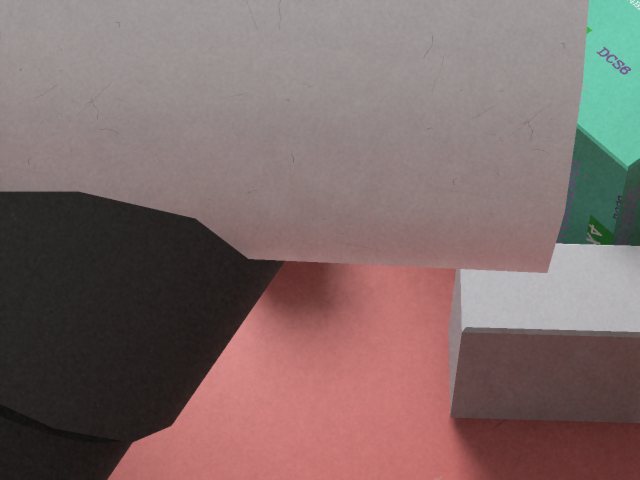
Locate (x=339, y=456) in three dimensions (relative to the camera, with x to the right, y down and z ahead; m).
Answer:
(0.006, 0.066, 0.649)

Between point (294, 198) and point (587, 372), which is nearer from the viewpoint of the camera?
point (294, 198)

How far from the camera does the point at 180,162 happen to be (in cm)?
29.7

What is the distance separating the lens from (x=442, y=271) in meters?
0.690

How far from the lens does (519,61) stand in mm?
285

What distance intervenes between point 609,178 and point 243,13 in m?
0.370

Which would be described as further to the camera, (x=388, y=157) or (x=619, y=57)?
(x=619, y=57)

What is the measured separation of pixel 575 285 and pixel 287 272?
10.6 centimetres

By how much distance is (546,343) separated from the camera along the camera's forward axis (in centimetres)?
62.1

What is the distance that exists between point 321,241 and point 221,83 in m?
0.037

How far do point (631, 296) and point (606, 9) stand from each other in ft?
0.324

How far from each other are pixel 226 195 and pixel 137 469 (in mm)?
355

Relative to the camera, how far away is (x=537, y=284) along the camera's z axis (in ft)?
2.055

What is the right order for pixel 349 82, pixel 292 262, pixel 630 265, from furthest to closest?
pixel 292 262
pixel 630 265
pixel 349 82

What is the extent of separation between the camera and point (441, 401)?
26.02 inches

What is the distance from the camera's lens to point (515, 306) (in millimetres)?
622

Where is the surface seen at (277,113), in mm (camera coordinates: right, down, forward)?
(-6, -17, 291)

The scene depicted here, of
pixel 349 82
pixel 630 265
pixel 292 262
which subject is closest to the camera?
pixel 349 82

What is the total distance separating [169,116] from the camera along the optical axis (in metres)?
0.292

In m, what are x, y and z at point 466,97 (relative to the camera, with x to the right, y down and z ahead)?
(0.020, -0.019, 0.288)

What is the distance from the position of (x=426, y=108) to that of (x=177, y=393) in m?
0.073

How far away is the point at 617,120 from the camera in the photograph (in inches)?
25.20
